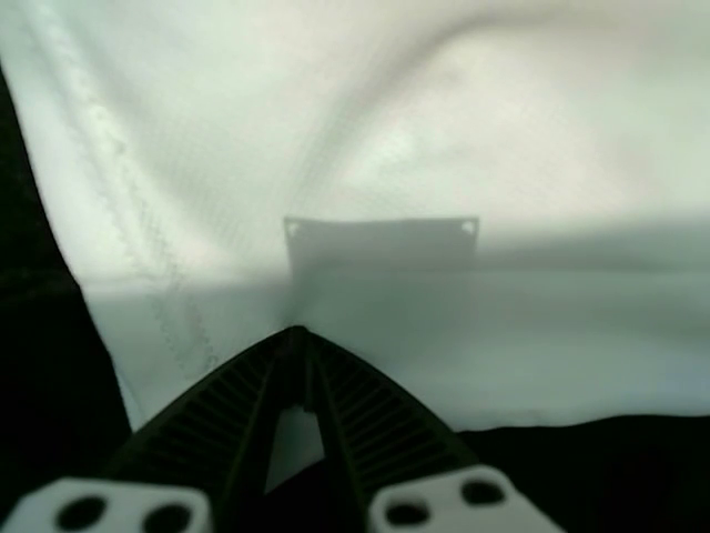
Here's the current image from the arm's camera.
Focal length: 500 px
Operator: What is the depth value of the white shirt at <443, 133>? Round it. Say it as you would aloud.
Robot: twelve centimetres
Operator: is the point at <357, 221> closer than 6.6 centimetres to the camera
Robot: nope
Operator: I'm trying to tell which is farther from the camera, the point at <578, 140> or the point at <98, 415>.
Robot: the point at <98, 415>
